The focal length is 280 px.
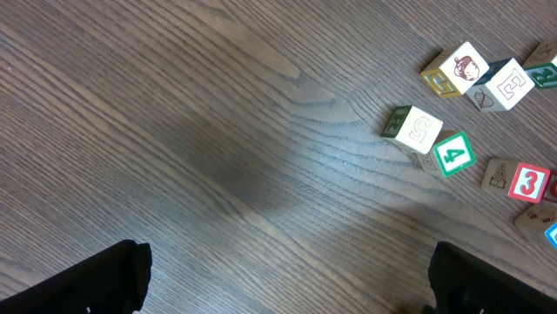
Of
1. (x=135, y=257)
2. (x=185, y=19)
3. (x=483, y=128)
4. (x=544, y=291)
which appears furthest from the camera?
(x=544, y=291)

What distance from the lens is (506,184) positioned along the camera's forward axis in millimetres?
239

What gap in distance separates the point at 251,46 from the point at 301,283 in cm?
22.0

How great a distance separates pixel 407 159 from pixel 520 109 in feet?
0.381

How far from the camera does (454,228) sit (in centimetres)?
26.9

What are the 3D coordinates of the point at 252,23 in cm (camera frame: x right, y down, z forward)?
(-2.2, -11.3, 23.9)

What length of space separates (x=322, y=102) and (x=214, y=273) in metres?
0.184

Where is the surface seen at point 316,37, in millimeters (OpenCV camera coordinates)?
(32, -104, 243)

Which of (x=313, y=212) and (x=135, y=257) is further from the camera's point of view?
(x=313, y=212)

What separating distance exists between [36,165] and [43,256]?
83 millimetres

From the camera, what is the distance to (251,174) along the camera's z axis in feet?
0.828

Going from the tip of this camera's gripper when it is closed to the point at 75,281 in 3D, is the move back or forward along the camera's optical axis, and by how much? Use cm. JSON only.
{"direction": "back", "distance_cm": 2.5}

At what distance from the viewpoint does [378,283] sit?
271mm

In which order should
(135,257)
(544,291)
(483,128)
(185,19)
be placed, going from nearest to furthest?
(135,257), (185,19), (483,128), (544,291)

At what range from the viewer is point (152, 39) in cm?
23.5

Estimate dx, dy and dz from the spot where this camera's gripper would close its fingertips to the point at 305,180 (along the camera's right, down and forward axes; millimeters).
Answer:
(25, -13, 161)

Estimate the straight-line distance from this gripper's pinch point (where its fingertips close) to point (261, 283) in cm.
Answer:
19.0

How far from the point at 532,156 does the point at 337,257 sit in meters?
0.208

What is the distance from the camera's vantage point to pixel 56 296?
65 mm

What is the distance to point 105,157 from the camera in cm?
24.4

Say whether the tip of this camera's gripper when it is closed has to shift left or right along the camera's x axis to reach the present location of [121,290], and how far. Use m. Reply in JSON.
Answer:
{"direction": "left", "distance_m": 0.049}

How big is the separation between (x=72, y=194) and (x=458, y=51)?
34.3 centimetres

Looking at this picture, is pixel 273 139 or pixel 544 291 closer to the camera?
pixel 273 139

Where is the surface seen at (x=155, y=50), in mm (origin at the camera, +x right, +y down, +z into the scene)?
(-104, -90, 236)

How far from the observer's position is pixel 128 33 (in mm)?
234

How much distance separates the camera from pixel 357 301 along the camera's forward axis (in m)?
0.272
